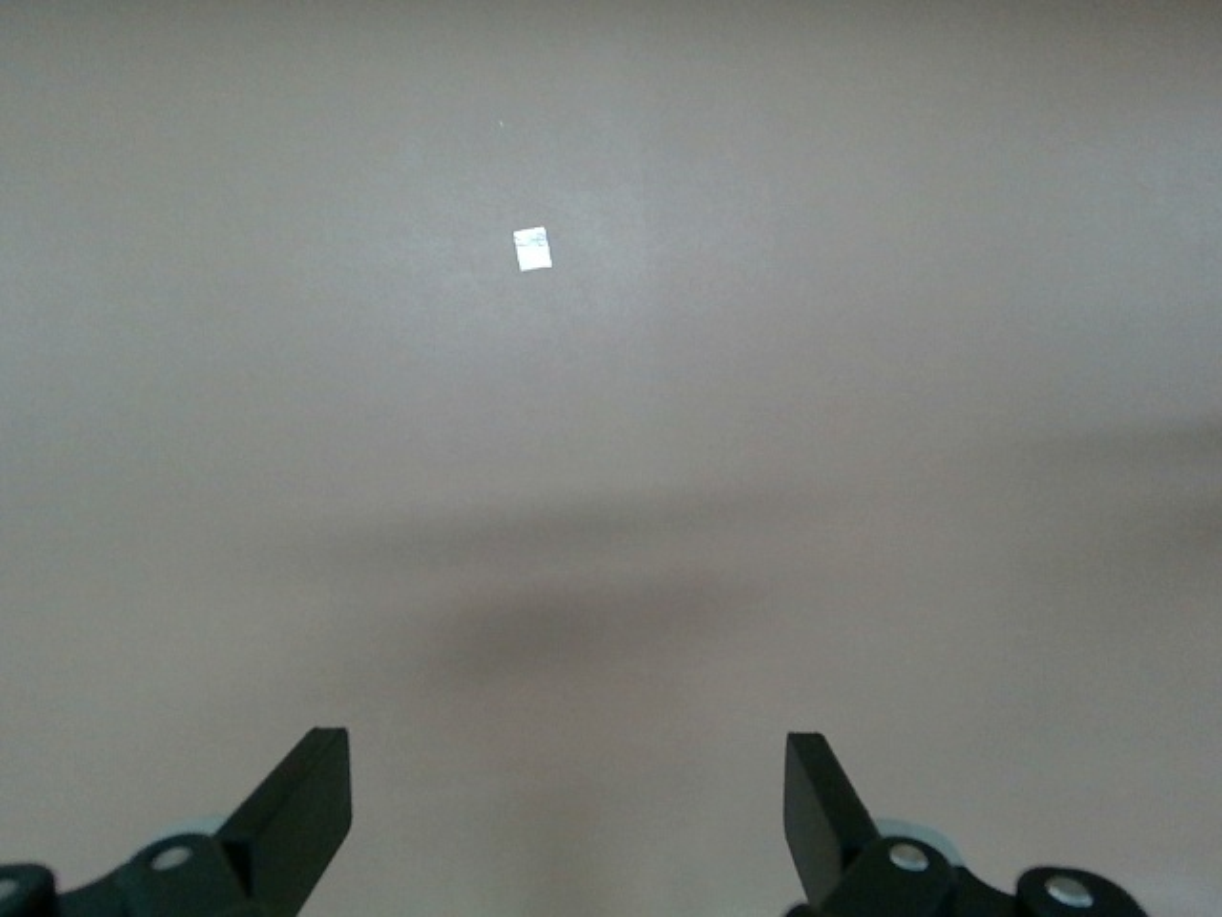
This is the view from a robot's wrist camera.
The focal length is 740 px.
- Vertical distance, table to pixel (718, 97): 0.0 inches
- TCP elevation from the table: 16.9 inches
